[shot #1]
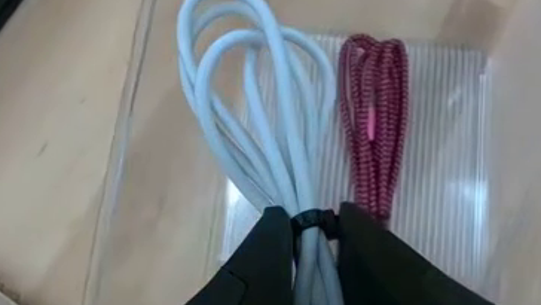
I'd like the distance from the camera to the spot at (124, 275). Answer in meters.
Around 0.230 m.
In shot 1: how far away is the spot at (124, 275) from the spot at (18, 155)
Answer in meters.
About 0.085 m apart.
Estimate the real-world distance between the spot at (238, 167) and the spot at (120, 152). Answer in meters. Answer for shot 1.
Somewhere around 0.152 m.
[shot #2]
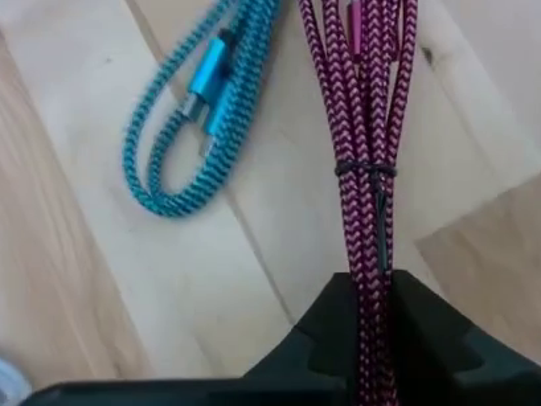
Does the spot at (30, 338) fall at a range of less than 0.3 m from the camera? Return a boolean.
True
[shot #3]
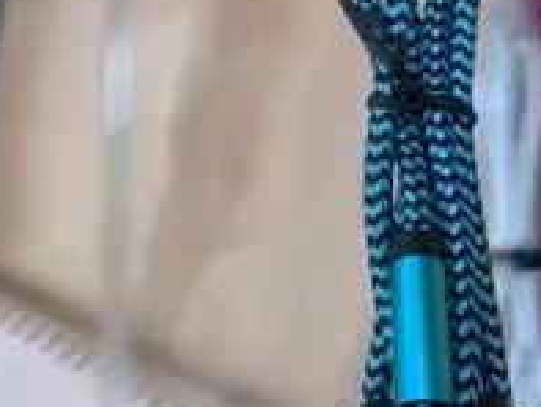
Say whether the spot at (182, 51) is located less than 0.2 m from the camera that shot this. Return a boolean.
False
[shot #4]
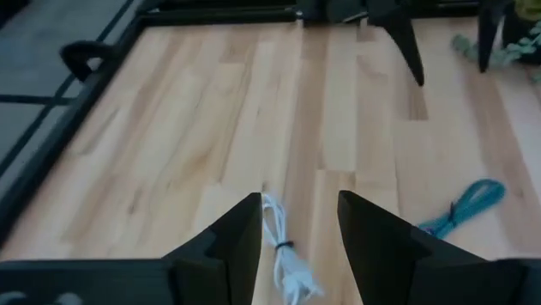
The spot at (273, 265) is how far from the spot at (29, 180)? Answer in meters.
Roughly 0.339 m.
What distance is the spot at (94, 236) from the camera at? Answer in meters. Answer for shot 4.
The spot at (94, 236) sits about 0.321 m away.
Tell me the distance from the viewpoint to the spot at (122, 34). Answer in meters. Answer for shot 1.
Estimated at 0.259 m.
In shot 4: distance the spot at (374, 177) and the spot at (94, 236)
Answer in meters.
They're about 0.327 m apart.
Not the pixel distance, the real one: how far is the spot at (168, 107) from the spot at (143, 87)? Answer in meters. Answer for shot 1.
Just about 0.018 m.
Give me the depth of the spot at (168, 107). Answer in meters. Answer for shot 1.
The camera is 0.248 m from the spot at (168, 107).
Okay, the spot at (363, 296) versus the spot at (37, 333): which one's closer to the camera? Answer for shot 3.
The spot at (363, 296), it seems.
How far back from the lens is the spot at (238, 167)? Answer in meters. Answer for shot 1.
Depth: 0.109 m.
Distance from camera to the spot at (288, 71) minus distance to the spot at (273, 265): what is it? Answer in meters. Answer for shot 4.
That's about 0.154 m.
